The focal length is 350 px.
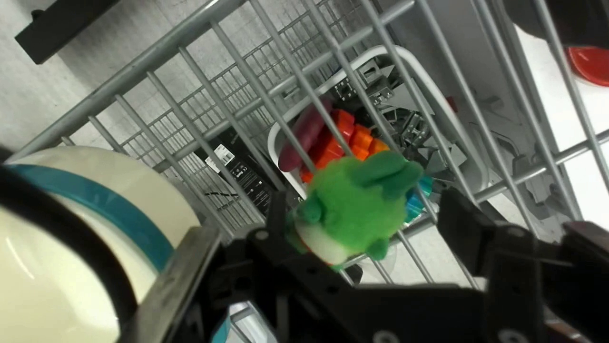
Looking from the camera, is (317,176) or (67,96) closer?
(317,176)

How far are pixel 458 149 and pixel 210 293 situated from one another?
67.5 centimetres

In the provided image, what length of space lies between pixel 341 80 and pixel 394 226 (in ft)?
1.778

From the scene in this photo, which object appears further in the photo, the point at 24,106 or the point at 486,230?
the point at 24,106

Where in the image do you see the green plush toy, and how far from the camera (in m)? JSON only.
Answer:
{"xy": [357, 204], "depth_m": 0.156}

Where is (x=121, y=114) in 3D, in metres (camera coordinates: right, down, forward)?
(-0.500, -0.157, 0.952)

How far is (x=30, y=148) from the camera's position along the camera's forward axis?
0.183 m

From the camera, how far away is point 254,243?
115mm

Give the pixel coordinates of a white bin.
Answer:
(404, 55)

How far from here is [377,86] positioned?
2.164 ft

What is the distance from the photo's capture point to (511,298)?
8.4 centimetres

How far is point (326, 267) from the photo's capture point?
95mm

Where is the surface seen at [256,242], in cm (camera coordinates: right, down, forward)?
(-1.6, 2.3, 11.4)

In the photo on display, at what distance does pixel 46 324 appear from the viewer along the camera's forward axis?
199 mm

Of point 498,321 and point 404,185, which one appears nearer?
point 498,321

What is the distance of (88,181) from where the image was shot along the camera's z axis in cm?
13.8

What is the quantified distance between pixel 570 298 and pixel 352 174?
0.292 feet

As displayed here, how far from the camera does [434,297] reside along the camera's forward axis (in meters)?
0.094

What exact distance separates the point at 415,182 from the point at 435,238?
3.296 ft

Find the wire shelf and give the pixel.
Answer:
(138,68)
